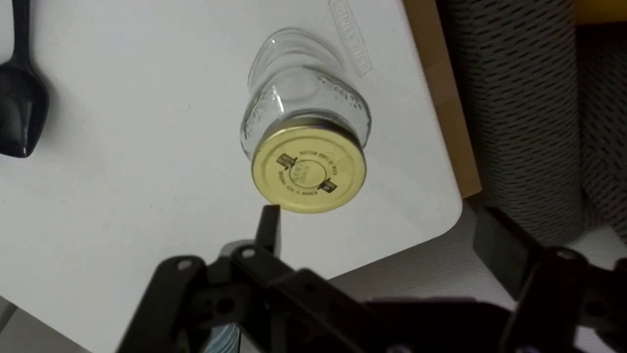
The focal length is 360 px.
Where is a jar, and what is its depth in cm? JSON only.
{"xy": [307, 120], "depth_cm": 19.2}
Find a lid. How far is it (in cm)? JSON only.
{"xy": [307, 160], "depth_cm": 20.0}
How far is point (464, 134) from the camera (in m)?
0.47
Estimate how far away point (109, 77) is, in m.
0.34
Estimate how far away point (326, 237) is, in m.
0.48
